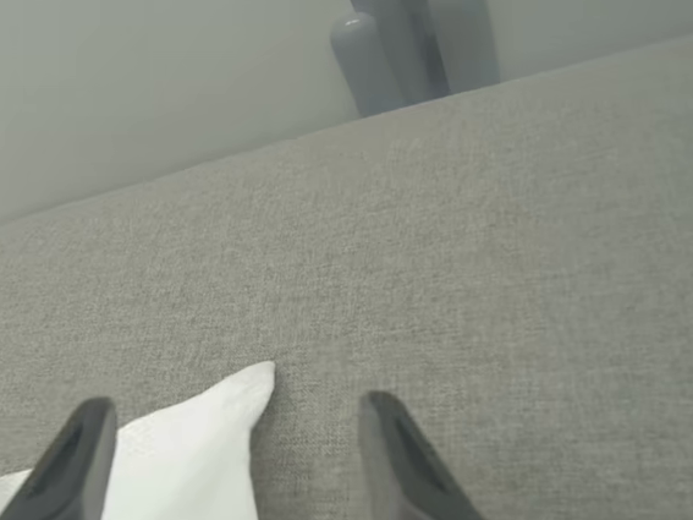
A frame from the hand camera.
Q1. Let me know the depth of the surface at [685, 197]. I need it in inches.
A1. 6.9 inches.

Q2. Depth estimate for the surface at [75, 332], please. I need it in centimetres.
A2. 21.9 centimetres.

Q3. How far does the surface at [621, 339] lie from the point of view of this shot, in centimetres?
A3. 15.7 centimetres.

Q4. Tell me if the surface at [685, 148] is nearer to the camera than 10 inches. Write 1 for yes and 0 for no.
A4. 1

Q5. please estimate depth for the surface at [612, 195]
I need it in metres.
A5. 0.182 metres.

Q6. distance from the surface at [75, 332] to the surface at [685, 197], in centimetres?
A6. 20.0 centimetres.

